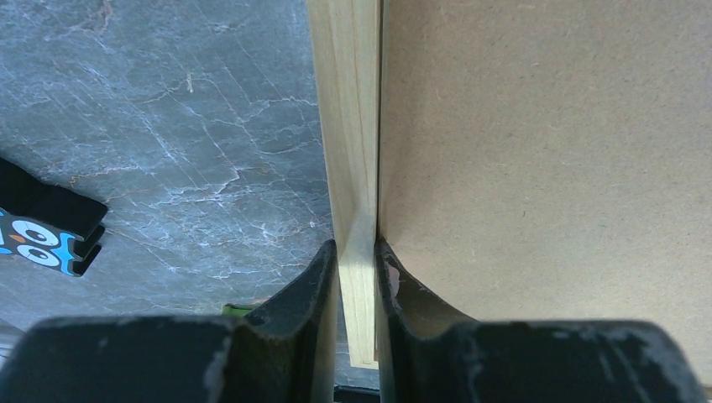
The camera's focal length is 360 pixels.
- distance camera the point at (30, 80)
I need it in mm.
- Roughly 118 millimeters.
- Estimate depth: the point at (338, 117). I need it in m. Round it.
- Roughly 0.11 meters.
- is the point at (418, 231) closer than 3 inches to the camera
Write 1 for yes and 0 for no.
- 0
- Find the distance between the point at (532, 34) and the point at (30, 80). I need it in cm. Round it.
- Roughly 15 centimeters.
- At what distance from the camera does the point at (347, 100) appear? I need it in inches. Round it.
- Roughly 4 inches.
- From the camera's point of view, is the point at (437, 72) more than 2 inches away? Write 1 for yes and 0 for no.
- 1
